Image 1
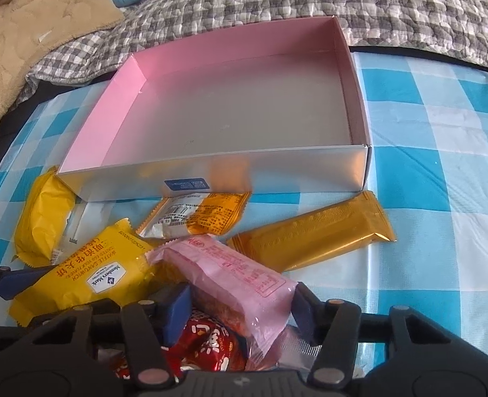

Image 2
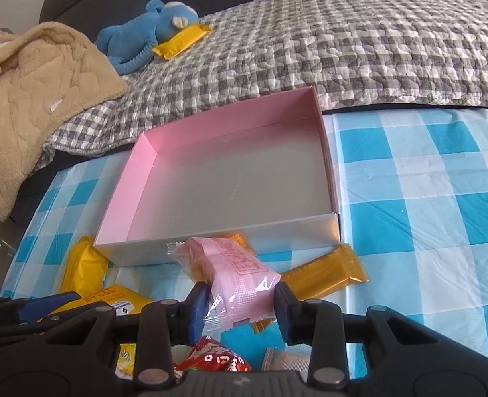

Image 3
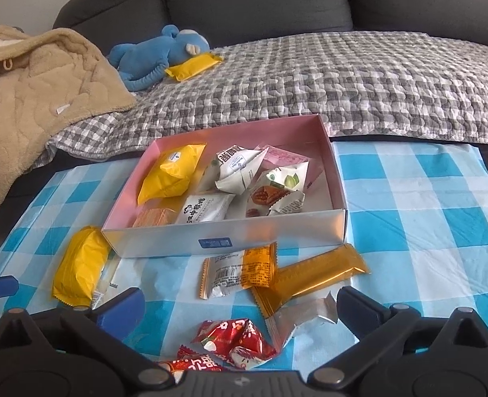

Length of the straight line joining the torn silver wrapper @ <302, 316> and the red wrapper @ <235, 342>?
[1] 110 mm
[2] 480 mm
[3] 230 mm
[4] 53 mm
4
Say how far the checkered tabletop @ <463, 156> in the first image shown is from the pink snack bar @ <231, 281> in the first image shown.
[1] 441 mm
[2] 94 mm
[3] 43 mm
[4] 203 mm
4
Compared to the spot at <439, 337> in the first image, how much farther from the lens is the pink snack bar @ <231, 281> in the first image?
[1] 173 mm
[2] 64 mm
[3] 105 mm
2
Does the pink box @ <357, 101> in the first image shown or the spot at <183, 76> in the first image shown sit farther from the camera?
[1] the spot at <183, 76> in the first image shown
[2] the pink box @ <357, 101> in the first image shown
1
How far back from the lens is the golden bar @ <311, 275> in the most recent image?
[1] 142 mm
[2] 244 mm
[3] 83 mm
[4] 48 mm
2
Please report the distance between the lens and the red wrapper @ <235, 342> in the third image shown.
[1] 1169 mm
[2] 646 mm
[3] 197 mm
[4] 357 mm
3
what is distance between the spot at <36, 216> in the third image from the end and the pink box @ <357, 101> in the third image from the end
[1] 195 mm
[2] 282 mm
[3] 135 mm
2
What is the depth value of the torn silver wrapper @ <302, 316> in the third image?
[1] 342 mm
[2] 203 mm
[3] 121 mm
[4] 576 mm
2
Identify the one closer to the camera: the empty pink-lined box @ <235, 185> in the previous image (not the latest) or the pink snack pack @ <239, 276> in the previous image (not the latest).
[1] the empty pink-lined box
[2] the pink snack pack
2
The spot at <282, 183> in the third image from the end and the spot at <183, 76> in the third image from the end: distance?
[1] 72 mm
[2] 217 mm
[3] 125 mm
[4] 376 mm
2
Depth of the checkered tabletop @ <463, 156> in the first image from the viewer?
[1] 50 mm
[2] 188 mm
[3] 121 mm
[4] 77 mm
2
